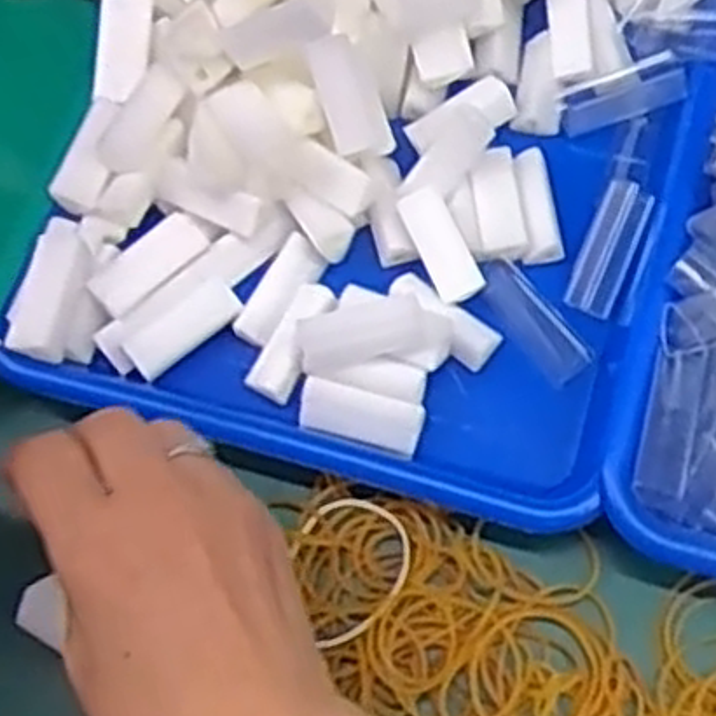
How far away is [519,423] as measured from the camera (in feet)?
1.45

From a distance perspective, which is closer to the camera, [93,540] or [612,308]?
[93,540]

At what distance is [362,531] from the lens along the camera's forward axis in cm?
43.0

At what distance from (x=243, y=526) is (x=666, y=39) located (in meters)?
0.27

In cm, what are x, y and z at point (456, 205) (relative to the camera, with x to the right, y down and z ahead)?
(4.0, -6.2, 46.2)

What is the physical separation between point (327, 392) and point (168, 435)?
7.8cm

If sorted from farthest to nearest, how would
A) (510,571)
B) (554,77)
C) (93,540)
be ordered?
(554,77) → (510,571) → (93,540)

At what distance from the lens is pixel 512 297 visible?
17.82 inches

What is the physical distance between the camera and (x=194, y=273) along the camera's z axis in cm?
45.6

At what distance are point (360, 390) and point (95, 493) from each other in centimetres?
11.6

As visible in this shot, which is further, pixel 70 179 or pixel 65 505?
pixel 70 179

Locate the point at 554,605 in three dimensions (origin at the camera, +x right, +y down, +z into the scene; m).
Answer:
(0.070, 0.087, 0.414)

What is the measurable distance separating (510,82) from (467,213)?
70mm

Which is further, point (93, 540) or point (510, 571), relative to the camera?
point (510, 571)

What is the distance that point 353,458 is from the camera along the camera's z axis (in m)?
0.42

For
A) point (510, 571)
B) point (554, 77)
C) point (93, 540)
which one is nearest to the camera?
point (93, 540)

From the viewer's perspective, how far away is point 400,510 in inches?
16.93

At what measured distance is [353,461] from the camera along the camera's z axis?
42.1 centimetres

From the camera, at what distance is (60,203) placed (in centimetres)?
45.7

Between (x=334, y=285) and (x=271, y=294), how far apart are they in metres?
0.03

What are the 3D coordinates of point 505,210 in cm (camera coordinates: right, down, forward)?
(5.9, -5.9, 45.5)

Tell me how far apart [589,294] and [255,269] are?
132 millimetres

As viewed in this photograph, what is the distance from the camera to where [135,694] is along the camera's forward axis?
0.33 meters
